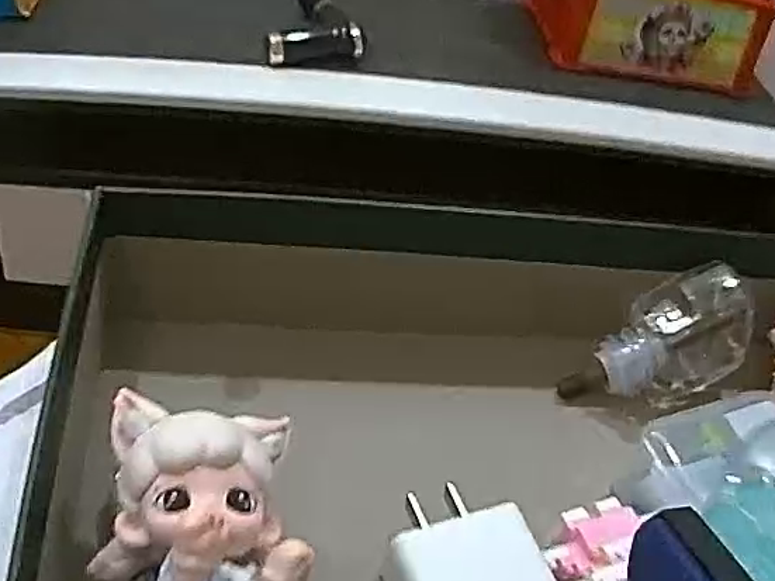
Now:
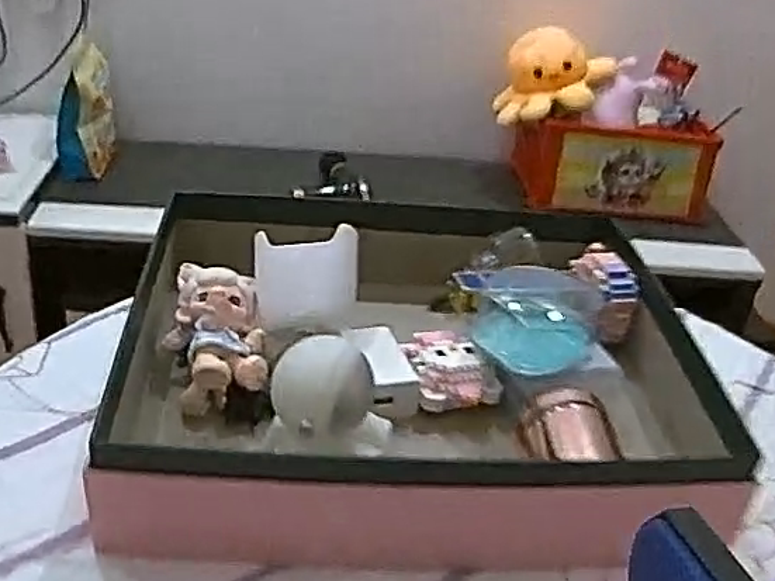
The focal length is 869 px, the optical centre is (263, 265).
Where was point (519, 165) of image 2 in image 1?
[541, 10]
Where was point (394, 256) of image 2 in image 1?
[505, 300]
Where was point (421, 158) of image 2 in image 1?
out of view
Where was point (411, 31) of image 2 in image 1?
out of view
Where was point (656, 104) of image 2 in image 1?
out of view
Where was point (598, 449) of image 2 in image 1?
out of view
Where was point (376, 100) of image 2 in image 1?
out of view
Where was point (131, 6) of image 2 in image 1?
out of view
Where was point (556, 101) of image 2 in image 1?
out of view
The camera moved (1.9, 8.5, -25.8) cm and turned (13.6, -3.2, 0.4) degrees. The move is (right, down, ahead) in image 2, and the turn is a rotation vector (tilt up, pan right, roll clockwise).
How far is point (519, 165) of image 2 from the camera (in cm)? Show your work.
Match in image 1: (541, 10)
Lens distortion: too large to triangulate
Estimated depth ≈ 151.4 cm
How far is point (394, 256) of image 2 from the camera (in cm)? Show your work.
Match in image 1: (505, 300)
Lens distortion: small
Without the rotation = (505, 300) rotated by (-13.6, 3.2, -0.4) degrees = (570, 513)
Shift in y = 513 - 256 = 257 px
Pixels from centre = 513 - 265 = 248 px
Depth = (focal length × move down - pixels from centre × move ahead) / shift = (869 × 8.5 - 248 × (-25.8)) / 257 = (7386.5 - (-6398.4)) / 257 = 13784.9 / 257 = 53.6 cm
